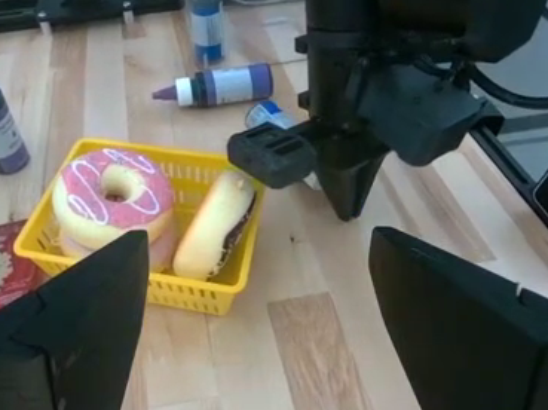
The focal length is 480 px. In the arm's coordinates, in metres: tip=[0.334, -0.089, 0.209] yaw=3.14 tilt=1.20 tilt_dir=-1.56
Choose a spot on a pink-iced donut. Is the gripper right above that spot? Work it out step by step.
Pink-iced donut: pixel (115, 196)
Where the gripper would land: below the image
Gap right in the image ≈ -0.096 m
Gap up in the image ≈ 0.178 m
Image right, in the arm's axes = (cos(yaw), sin(yaw)) = (cos(3.14), sin(3.14)) = (-1.000, 0.002)
Image up, in the arm's axes = (-sin(yaw), cos(yaw)) = (-0.002, -1.000)
Move = gap right × image right + gap up × image up = -0.096 × (-1.000, 0.002) + 0.178 × (-0.002, -1.000) = (0.096, -0.178) m
Goal = tip + move = (0.334, -0.089) + (0.096, -0.178) = (0.430, -0.267) m
Distance to move = √(0.096² + (-0.178)²) = 0.202 m
Lined up (within 0.02 m)? 0.202 ≥ 0.02, so no
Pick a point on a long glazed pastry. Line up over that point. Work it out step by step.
Long glazed pastry: pixel (217, 223)
Where the gripper would land: below the image
Gap right in the image ≈ -0.020 m
Gap up in the image ≈ 0.130 m
Image right, in the arm's axes = (cos(yaw), sin(yaw)) = (cos(3.14), sin(3.14)) = (-1.000, 0.002)
Image up, in the arm's axes = (-sin(yaw), cos(yaw)) = (-0.002, -1.000)
Move = gap right × image right + gap up × image up = -0.020 × (-1.000, 0.002) + 0.130 × (-0.002, -1.000) = (0.020, -0.130) m
Goal = tip + move = (0.334, -0.089) + (0.020, -0.130) = (0.354, -0.219) m
Distance to move = √(0.020² + (-0.130)²) = 0.132 m
Lined up already (within 0.02 m)? 0.132 ≥ 0.02, so no
